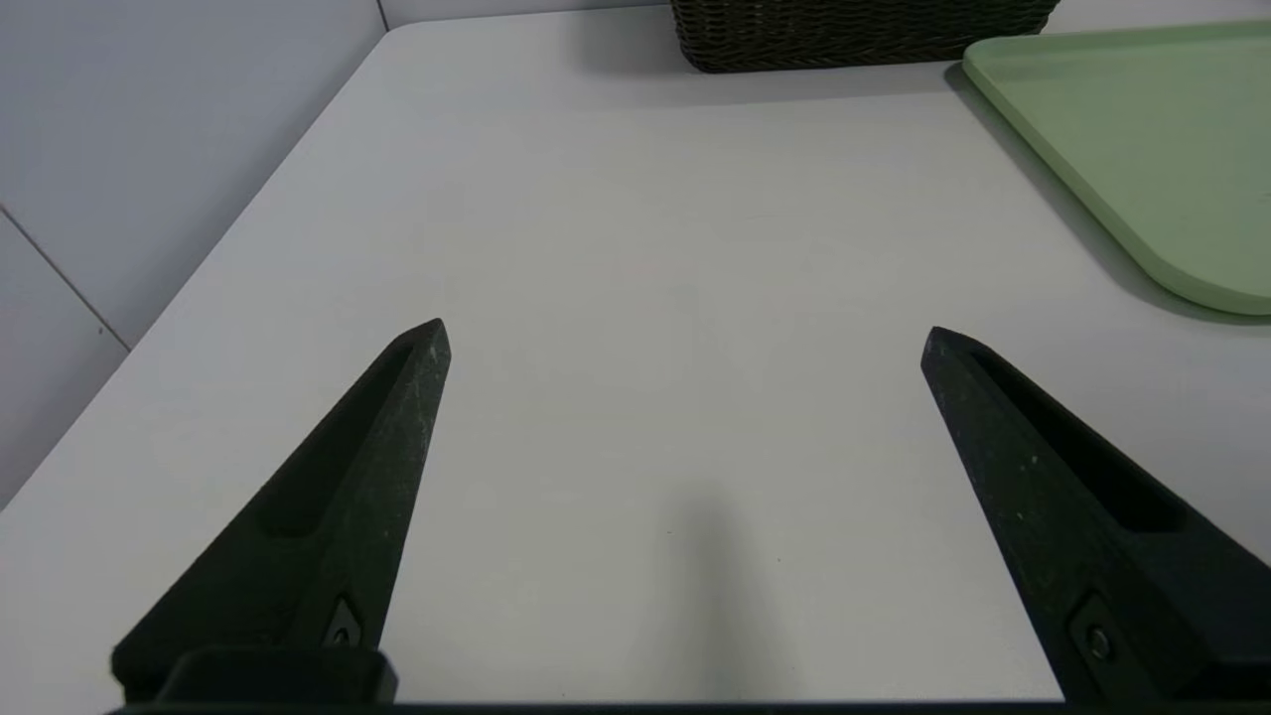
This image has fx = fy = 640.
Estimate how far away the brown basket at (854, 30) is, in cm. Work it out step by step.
Actual size ~ 21.5 cm
Edges: (677, 36), (1005, 36)
Size in pixels = 1005 - 677 = 328 px
Distance = focal length * actual size / size in pixels = 640 * 21.5 / 328 = 42.0 cm
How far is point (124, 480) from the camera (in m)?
0.22
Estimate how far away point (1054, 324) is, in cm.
24.5
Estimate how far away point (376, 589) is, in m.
0.09
